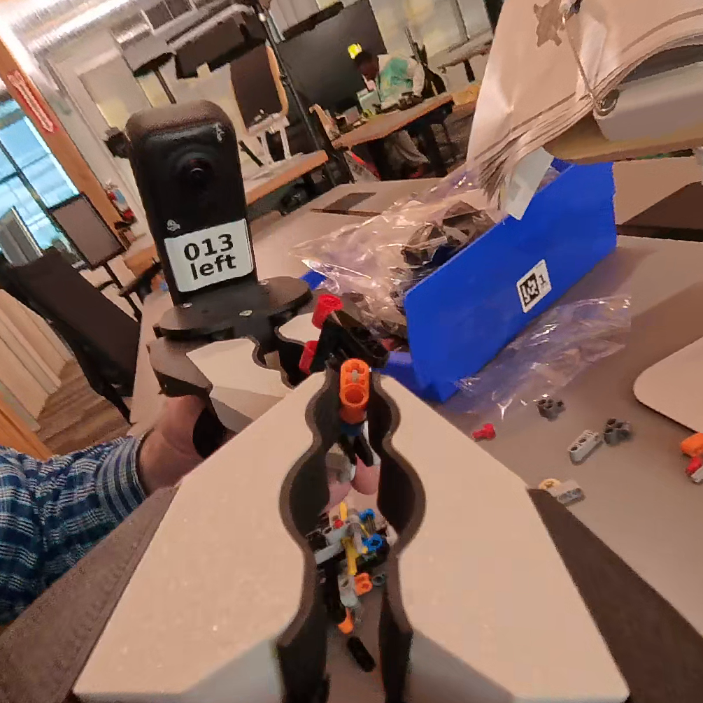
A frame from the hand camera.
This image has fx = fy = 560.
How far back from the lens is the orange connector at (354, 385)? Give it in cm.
13.6 cm.
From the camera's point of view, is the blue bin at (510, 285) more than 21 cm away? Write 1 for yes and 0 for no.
1
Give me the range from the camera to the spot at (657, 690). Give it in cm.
5.9 cm.
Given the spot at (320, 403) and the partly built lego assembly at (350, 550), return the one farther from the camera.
The partly built lego assembly at (350, 550).
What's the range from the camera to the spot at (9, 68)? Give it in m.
4.482 m.
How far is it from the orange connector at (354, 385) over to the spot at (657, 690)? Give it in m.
0.089 m.
